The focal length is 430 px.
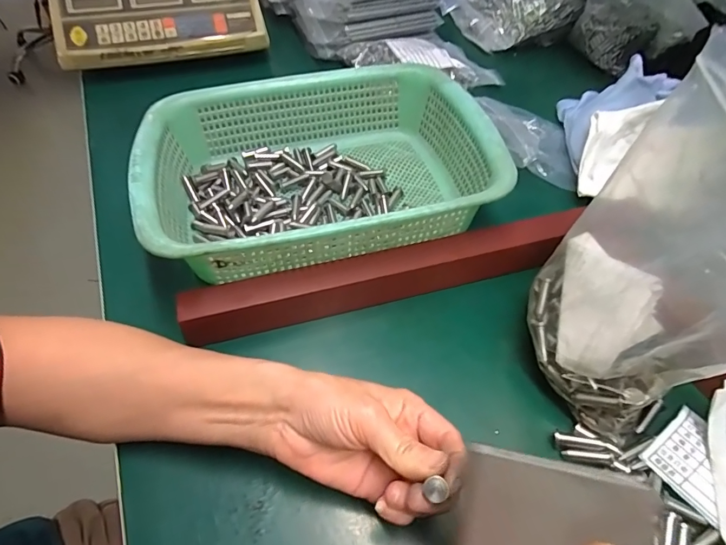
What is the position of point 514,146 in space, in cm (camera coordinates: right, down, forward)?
(15.5, -13.0, 44.5)

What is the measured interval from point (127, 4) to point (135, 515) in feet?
1.916

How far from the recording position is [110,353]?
26.9 centimetres

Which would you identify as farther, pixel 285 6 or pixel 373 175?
pixel 285 6

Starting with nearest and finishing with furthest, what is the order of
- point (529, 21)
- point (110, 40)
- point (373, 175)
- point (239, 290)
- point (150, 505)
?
point (150, 505) < point (239, 290) < point (373, 175) < point (110, 40) < point (529, 21)

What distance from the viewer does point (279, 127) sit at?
457 mm

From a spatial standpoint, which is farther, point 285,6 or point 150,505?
point 285,6

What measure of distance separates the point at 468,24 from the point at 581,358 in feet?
1.939

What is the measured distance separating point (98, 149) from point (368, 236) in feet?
1.122

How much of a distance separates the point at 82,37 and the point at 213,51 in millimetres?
148

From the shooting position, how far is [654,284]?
0.252 meters

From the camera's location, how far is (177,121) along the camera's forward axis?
0.406 m

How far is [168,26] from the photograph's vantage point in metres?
0.546

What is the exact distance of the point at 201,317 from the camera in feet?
0.999

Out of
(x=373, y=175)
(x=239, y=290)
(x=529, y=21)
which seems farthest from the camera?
(x=529, y=21)

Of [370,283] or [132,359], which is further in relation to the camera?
[370,283]

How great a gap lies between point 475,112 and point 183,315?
295mm

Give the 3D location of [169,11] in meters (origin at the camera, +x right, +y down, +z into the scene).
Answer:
(-0.248, -0.334, 0.556)

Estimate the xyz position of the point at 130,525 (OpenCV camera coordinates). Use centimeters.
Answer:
(-13.4, 14.6, 25.1)

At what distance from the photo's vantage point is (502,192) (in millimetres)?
325

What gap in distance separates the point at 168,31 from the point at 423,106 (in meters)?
0.349

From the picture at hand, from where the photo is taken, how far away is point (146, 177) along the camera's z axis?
1.111 ft

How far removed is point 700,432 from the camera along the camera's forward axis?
279mm
